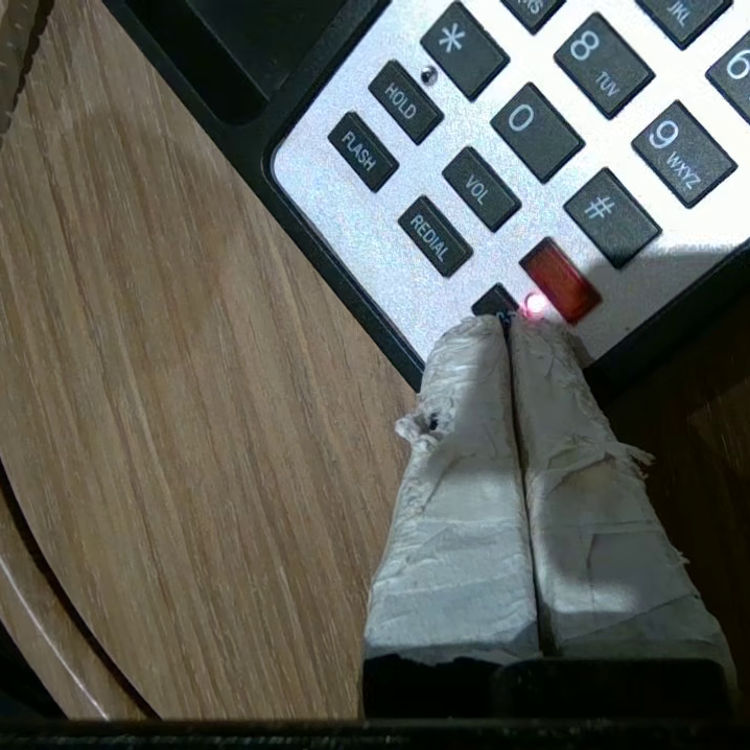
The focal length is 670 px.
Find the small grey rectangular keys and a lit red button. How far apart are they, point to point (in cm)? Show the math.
Small grey rectangular keys: at (539, 132), depth ≈ 11.7 cm
Lit red button: at (559, 281), depth ≈ 12.1 cm
Gap across the image ≈ 2.6 cm
Depth gap = 12.1 - 11.7 = 0.4 cm
Straight-line distance = √(gap across the image² + depth gap²) = √(2.6² + 0.4²) = 2.6 cm
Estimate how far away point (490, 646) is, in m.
0.07
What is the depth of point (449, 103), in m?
0.12
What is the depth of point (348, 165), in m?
0.13
